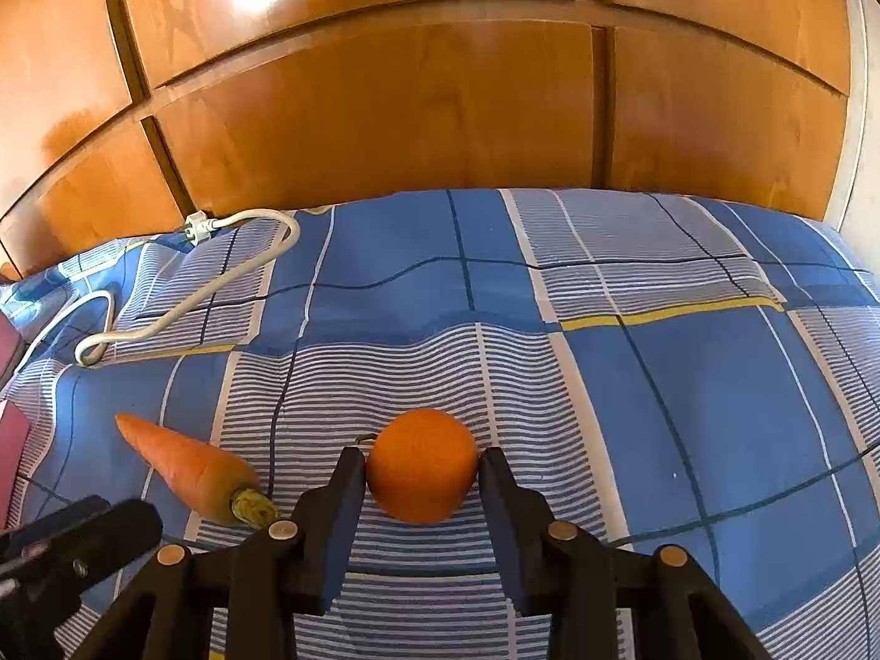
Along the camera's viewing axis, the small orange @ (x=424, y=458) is 11 centimeters out.
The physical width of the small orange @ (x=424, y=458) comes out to 3 centimeters.
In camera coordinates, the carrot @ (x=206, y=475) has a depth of 13 centimeters.
